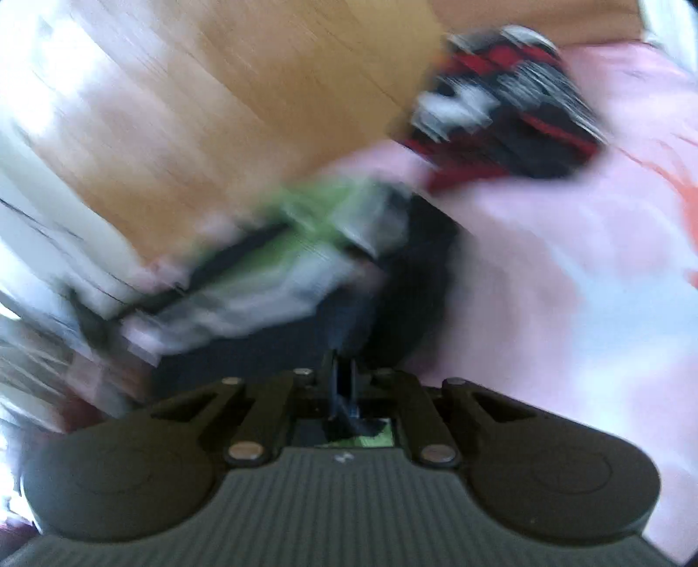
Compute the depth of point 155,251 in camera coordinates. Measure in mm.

635 millimetres

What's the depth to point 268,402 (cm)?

7.6 centimetres

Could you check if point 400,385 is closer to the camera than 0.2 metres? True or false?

True

